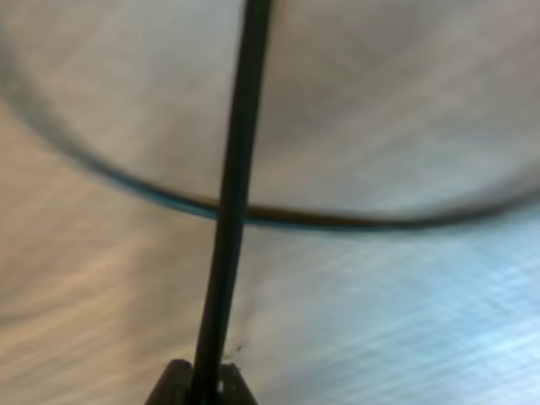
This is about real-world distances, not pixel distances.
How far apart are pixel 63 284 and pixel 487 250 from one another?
14.0 cm

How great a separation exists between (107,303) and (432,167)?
0.383 feet

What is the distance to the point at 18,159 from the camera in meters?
0.16

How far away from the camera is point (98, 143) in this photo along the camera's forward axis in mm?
156

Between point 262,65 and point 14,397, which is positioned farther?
point 14,397

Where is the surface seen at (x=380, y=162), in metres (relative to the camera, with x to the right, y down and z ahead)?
(0.031, -0.011, 0.151)

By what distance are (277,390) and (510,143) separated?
0.11 metres

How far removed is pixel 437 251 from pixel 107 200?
104 millimetres

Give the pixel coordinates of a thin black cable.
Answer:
[244,110]

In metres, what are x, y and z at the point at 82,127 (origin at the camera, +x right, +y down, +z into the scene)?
(-0.059, -0.023, 0.154)

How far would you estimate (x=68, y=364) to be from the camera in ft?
0.62

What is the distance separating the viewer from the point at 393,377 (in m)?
0.18

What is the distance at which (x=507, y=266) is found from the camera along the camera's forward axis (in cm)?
15.9

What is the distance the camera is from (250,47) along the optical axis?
0.466ft

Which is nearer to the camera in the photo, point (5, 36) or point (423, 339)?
point (5, 36)

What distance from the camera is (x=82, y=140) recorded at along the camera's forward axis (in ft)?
0.51

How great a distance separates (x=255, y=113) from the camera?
14.9 cm

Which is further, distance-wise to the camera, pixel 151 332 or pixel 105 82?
pixel 151 332
